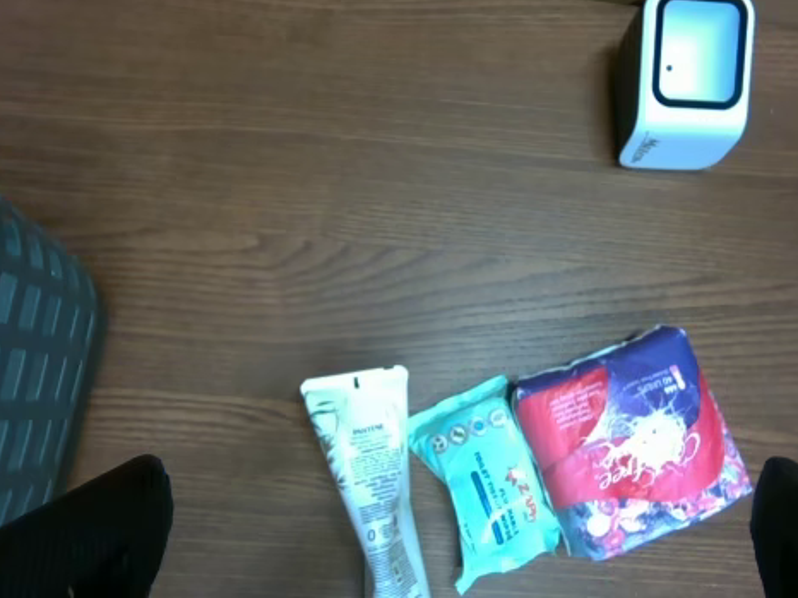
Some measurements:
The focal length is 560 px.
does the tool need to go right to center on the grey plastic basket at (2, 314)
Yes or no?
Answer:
no
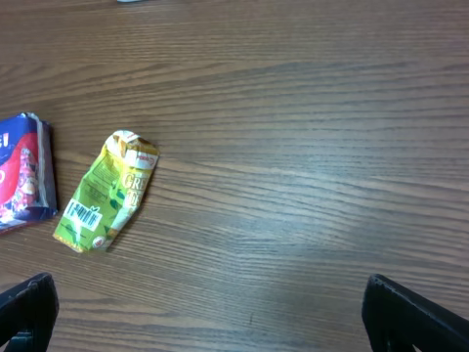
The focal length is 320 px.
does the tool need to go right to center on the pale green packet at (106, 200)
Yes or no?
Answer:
no
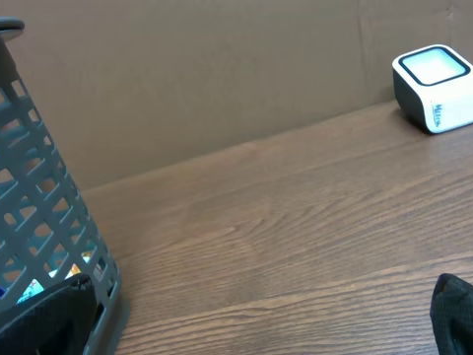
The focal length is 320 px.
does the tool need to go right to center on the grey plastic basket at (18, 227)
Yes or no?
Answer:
no
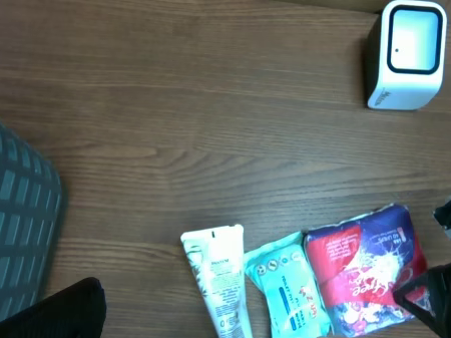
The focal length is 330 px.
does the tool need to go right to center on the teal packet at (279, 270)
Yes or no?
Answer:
yes
